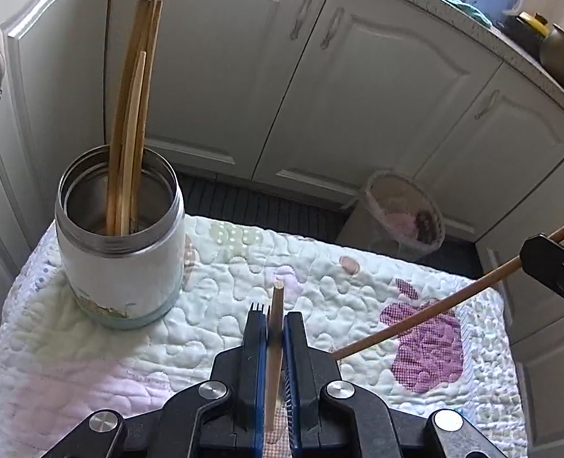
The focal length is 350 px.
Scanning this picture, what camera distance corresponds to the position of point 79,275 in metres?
0.209

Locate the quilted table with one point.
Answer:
(61, 369)

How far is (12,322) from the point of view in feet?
0.761

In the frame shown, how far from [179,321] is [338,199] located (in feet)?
2.817

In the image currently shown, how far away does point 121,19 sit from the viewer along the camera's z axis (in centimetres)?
62.4

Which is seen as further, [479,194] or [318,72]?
[479,194]

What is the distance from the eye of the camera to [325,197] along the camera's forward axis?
1.091m

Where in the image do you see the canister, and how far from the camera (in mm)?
[120,238], 189 mm

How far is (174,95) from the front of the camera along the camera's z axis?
0.807m

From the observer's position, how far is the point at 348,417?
7.1cm

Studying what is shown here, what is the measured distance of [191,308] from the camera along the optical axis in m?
0.304

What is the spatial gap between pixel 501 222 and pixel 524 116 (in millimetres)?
490

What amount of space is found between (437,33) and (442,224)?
529 millimetres

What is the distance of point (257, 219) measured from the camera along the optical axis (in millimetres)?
1050

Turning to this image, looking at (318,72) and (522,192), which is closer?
(318,72)

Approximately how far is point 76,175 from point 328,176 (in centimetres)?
88.2

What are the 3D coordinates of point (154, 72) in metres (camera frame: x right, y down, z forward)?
(-0.305, -0.382, 0.751)

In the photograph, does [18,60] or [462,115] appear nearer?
[18,60]

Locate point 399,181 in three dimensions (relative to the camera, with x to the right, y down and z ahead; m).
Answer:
(0.350, -0.142, 0.999)
